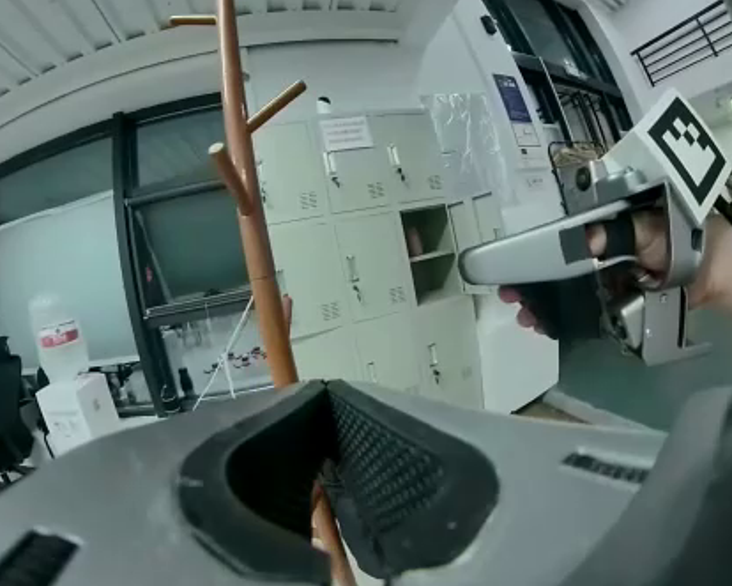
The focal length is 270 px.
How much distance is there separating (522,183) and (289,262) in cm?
195.3

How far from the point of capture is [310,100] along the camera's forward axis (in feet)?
4.462

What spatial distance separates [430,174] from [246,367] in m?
1.763

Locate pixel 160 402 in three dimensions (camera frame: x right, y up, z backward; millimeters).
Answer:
(-1339, -802, -1445)

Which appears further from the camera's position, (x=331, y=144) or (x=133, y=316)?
(x=133, y=316)

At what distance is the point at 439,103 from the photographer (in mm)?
1189

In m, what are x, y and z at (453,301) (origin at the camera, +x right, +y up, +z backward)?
(0.402, -0.045, -1.235)

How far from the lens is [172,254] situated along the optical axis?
1.537 metres

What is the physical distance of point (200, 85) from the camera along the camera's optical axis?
126.7 centimetres

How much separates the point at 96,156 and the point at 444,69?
9.295 feet

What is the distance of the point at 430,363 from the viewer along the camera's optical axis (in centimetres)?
122.8

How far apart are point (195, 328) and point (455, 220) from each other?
182.3cm

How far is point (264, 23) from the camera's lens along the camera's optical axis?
1107mm

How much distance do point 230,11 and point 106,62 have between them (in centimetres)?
185.6

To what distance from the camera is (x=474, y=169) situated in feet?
4.184

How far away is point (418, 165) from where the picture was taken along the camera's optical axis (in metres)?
1.126

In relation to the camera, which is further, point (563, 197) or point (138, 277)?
point (563, 197)

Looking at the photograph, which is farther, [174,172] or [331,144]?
[174,172]

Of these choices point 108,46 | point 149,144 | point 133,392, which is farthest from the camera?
point 133,392

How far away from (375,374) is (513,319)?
713mm

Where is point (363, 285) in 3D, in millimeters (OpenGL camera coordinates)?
(-10, 28, -1091)

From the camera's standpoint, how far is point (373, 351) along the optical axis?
1134mm

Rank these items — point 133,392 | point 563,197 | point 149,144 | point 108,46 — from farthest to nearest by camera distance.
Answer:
1. point 563,197
2. point 133,392
3. point 149,144
4. point 108,46
